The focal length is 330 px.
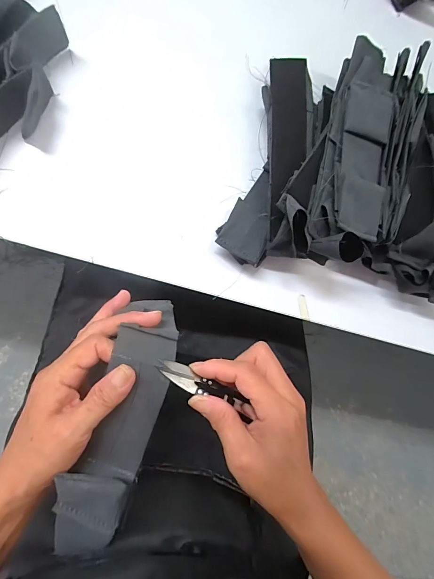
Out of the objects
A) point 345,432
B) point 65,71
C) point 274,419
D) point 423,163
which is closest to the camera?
point 274,419

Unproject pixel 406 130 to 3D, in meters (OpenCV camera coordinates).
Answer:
(0.185, -0.155, 0.325)

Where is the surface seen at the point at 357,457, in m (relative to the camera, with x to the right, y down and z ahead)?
(0.531, 0.632, 1.254)

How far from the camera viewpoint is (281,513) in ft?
0.71

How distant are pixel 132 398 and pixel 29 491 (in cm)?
7.9

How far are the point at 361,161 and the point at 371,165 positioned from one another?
0.01m

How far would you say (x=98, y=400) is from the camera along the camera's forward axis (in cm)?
21.8

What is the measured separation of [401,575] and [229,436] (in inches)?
61.14

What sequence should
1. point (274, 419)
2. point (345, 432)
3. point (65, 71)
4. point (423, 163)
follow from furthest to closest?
point (345, 432)
point (423, 163)
point (65, 71)
point (274, 419)

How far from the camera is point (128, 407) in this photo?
23.8cm

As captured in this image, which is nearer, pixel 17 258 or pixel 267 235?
pixel 267 235

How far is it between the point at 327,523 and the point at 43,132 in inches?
15.84

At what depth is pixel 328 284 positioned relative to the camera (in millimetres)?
375

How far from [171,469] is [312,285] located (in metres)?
0.23

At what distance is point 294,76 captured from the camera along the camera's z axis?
0.34m

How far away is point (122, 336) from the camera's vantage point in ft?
0.78

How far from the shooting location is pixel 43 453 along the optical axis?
203mm

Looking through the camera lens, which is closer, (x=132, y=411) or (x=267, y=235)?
(x=132, y=411)

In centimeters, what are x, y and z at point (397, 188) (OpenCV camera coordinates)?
(17.2, -9.6, 31.8)

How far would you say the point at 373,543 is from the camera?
1.22 meters

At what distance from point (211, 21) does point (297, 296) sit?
0.33m

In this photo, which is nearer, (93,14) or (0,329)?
(93,14)

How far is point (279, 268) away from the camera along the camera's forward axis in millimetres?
361
